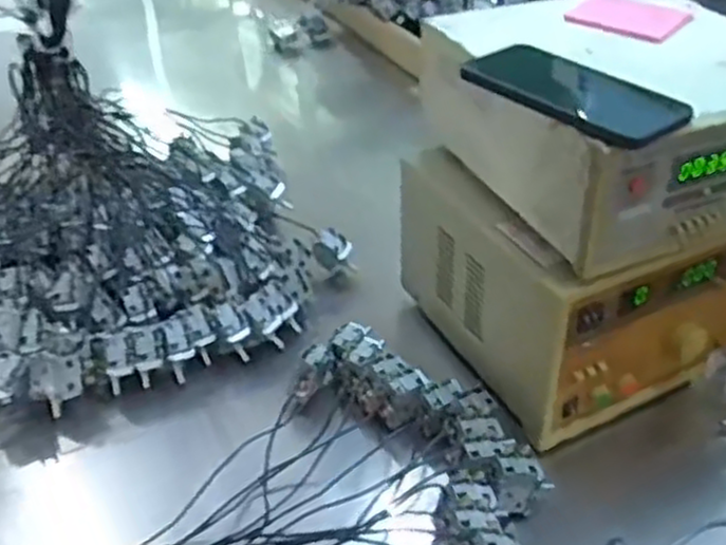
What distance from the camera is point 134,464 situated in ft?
2.35

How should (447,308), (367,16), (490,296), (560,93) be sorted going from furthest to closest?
(367,16)
(447,308)
(490,296)
(560,93)

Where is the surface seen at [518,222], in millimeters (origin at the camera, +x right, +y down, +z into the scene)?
(126, -40, 635)

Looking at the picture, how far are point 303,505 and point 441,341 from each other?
8.97 inches

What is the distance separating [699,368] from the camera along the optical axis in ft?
2.38

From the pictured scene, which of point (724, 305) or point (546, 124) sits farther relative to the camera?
point (724, 305)

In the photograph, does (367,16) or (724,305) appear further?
(367,16)

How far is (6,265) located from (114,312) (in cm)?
14.1

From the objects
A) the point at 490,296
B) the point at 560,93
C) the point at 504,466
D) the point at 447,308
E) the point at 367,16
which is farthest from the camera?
the point at 367,16

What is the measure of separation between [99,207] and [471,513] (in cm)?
55.0

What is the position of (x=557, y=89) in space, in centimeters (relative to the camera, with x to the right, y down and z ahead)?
(13.8, -13.1, 55.5)

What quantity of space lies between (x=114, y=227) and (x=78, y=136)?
0.13 metres

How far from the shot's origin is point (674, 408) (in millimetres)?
729

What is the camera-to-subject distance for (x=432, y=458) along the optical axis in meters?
0.69

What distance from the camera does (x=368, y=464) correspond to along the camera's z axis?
26.99 inches

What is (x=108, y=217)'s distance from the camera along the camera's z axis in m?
0.90

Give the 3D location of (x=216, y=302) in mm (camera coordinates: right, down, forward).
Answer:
(-141, 29, 790)

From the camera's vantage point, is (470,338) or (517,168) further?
(470,338)

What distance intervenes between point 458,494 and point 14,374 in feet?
1.30

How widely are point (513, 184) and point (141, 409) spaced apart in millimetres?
394

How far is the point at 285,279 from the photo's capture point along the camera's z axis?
2.653ft

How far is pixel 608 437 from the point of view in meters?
0.74

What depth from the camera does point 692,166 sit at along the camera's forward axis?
56.3 centimetres
